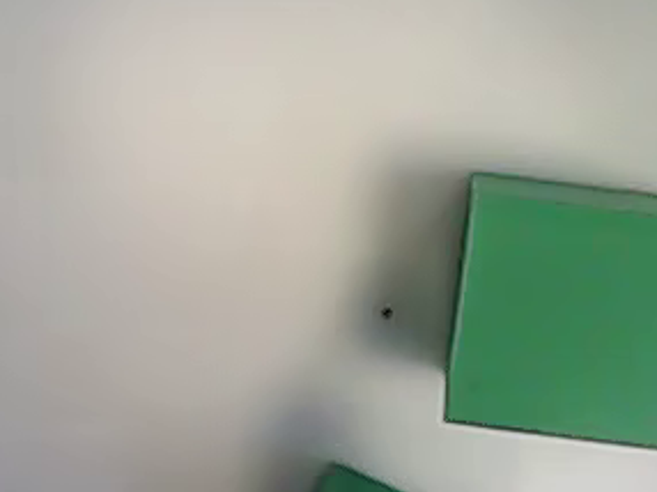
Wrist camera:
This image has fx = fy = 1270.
How far does the point at (451,100) lie from the point of view of this shot (mm)? Tell me briefly.
=> Around 125 millimetres.
At what distance from the camera does the point at (625,348) appear (mm)? Tell me briefly.
=> Looks like 113 millimetres.
What's the depth of the point at (329,396) in this frame (mm)? Tell me briefly.
=> 127 millimetres, roughly.
please estimate depth for the point at (593,387)
(Unit: mm) Tell me briefly.
=> It's roughly 114 millimetres from the lens.
From where this photo was taken, how far away is the point at (14,37) (mm)? Tell me briefly.
=> Looks like 125 millimetres.
What's the depth to the point at (5,479) (mm)? Tell me briefly.
=> Somewhere near 128 millimetres.
